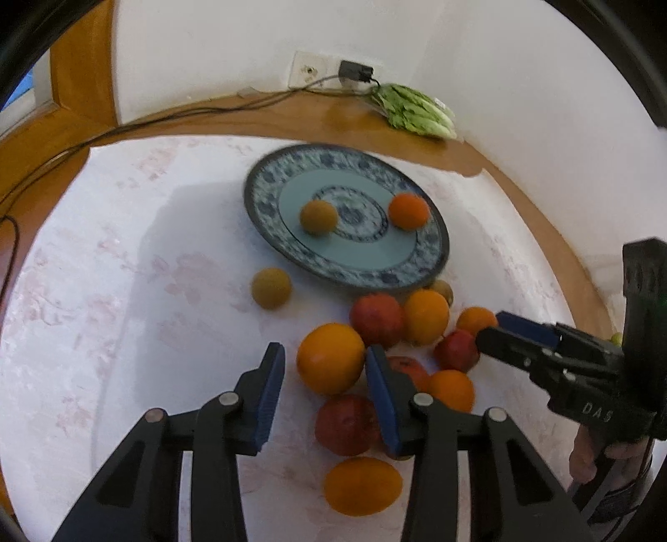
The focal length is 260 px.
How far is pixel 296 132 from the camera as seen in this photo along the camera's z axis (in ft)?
0.98

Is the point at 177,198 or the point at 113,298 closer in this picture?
the point at 113,298

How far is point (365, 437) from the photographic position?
0.10 metres

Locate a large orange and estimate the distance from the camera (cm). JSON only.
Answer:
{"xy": [330, 357], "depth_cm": 10.8}

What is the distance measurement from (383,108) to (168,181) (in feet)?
1.36

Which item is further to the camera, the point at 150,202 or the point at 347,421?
the point at 150,202

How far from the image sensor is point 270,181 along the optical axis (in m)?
0.20

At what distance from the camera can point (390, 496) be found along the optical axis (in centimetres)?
8.2

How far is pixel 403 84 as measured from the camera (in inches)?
21.74

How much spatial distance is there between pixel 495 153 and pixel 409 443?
72.8 cm

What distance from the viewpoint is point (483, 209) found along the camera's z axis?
0.29 m

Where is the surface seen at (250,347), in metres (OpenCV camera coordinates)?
(-0.040, 0.034, 0.133)

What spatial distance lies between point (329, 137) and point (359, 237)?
20.5cm

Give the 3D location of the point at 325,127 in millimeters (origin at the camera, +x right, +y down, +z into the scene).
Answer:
(4, -235, 330)

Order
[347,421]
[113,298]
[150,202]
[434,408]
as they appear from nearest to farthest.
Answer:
[434,408] → [347,421] → [113,298] → [150,202]

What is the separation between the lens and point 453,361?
5.40 inches

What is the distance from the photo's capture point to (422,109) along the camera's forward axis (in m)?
0.40

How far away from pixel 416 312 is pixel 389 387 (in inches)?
2.69
